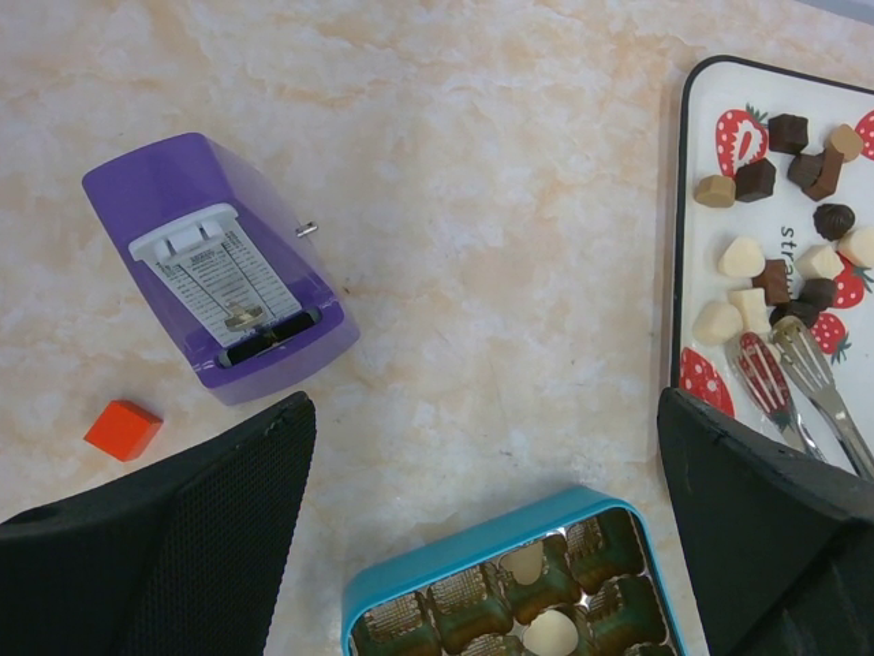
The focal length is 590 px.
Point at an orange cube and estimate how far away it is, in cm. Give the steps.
Pixel: (124, 429)
Opposite edges: (109, 454), (137, 406)
Span in pixels = sqrt((137 - 109)^2 + (454 - 406)^2) = 56 px
Real span: about 2.9 cm
Distance = focal length * real span / span in pixels = 590 * 2.9 / 56 = 30.6 cm
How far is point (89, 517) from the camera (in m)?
0.071
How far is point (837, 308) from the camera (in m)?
0.461
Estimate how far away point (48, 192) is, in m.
0.349
